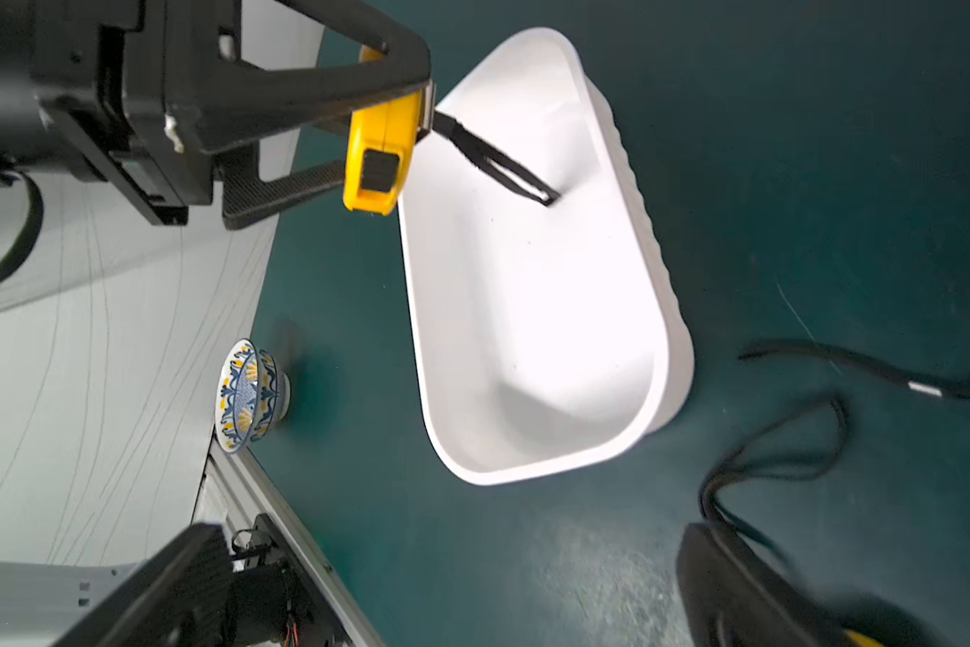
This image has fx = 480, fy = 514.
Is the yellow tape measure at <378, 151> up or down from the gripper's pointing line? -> up
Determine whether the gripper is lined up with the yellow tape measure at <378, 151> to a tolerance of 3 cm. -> no
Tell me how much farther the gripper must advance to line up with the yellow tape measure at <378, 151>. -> approx. 4.4 in
